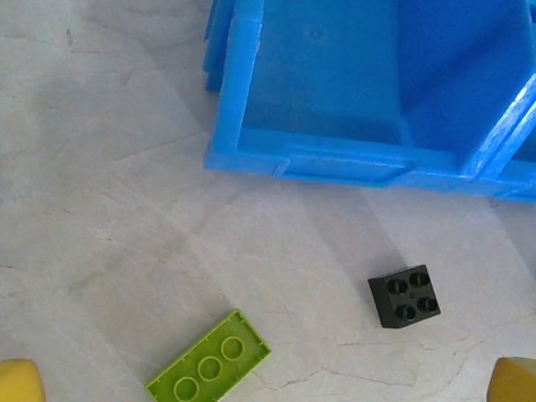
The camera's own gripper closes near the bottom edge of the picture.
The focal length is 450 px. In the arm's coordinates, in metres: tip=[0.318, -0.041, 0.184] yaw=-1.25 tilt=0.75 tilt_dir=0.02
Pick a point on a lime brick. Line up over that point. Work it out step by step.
Lime brick: at (209, 368)
Where the gripper would land: (186, 352)
Gap right in the picture ≈ 0.013 m
Gap up in the picture ≈ -0.009 m
Picture right, in the arm's axes = (cos(yaw), sin(yaw)) = (cos(-1.25), sin(-1.25)) = (0.315, -0.949)
Picture up, in the arm's axes = (-sin(yaw), cos(yaw)) = (0.949, 0.315)
Move = gap right × picture right + gap up × picture up = 0.013 × (0.315, -0.949) + (-0.009) × (0.949, 0.315) = (-0.004, -0.015) m
New position = tip + move = (0.318, -0.041) + (-0.004, -0.015) = (0.314, -0.056) m
Length of the move = √((-0.004)² + (-0.015)²) = 0.016 m
Lined up already (within 0.02 m)? 0.016 < 0.02, so yes
